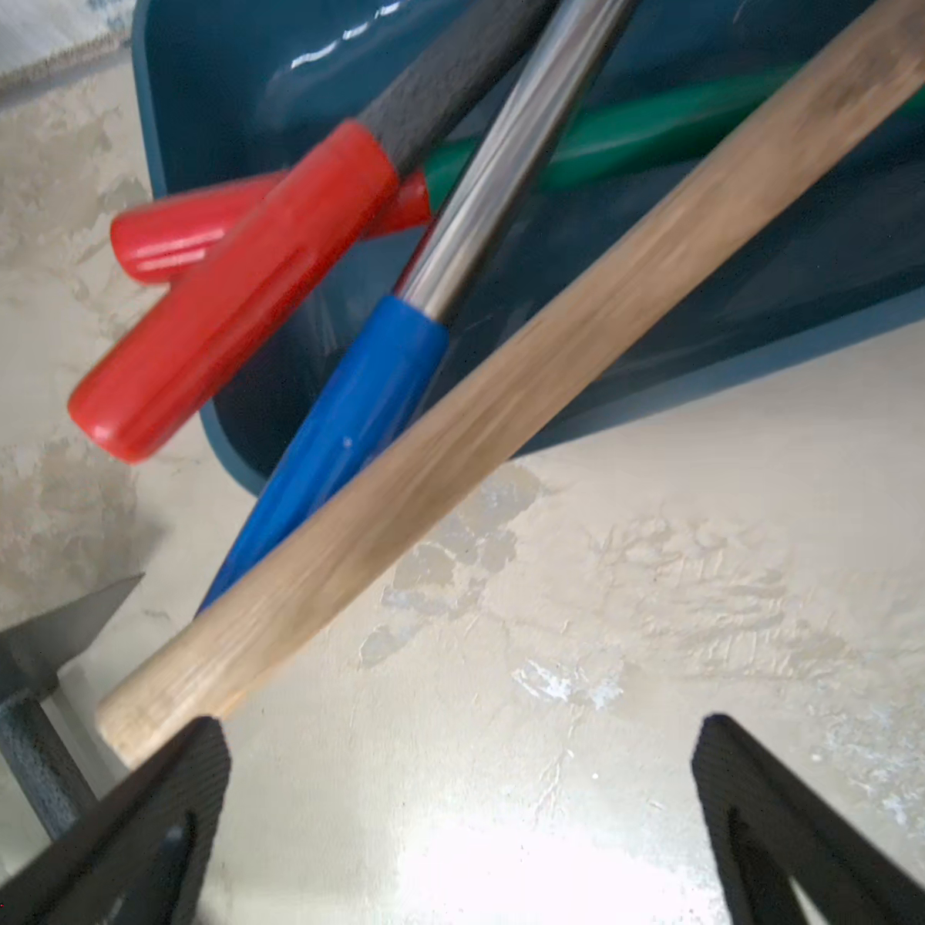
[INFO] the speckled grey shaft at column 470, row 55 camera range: 165 mm.
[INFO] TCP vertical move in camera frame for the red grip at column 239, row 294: Up.
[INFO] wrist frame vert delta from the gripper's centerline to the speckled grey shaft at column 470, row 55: Up by 121 mm.
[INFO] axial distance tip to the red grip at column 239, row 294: 84 mm.
